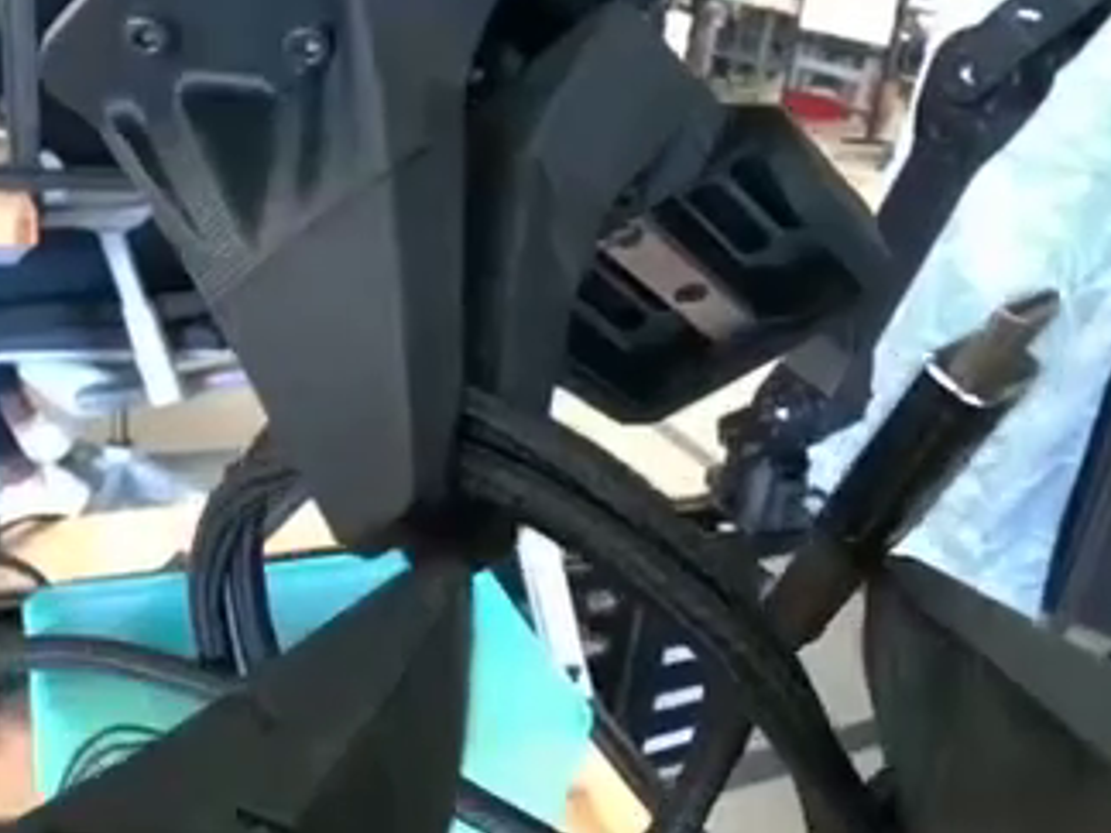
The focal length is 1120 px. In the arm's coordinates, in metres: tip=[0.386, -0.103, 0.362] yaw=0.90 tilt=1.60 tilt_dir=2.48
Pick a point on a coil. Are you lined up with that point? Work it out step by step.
Coil: pixel (636, 539)
Where the gripper would land if it went straight down: (676, 625)
Offset right in the image ~ -0.005 m
Offset up in the image ~ 0.003 m
Image right, in the arm's axes = (cos(yaw), sin(yaw)) = (cos(0.90), sin(0.90)) = (0.622, 0.783)
Image up, in the arm's axes = (-sin(yaw), cos(yaw)) = (-0.783, 0.622)
Move = offset right * image right + offset up * image up = -0.005 * (0.622, 0.783) + 0.003 * (-0.783, 0.622) = (-0.005, -0.002) m
Target = tip + move = (0.386, -0.103) + (-0.005, -0.002) = (0.381, -0.105) m
Length of the move = sqrt((-0.005)**2 + (-0.002)**2) = 0.005 m
Lined up (within 0.02 m)? 0.005 < 0.02, so yes
